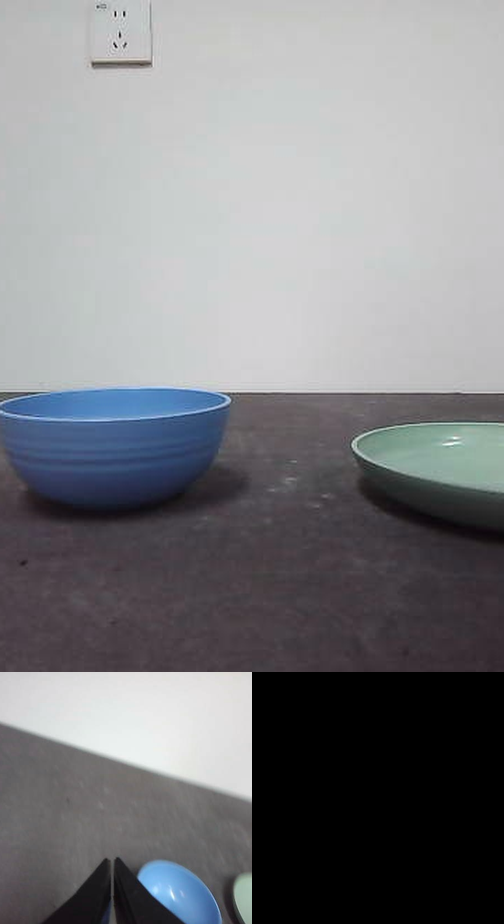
> How far must the arm move sideways so the gripper is aligned with the blue bowl at <180, 896>?
Right 11.1 centimeters
> Based on the wrist camera, what up or down move of the end effector aligns it with the blue bowl at <180, 896>?
Down 21.6 centimeters
> What's the range from the camera to the blue bowl at <180, 896>?
41.7 centimeters
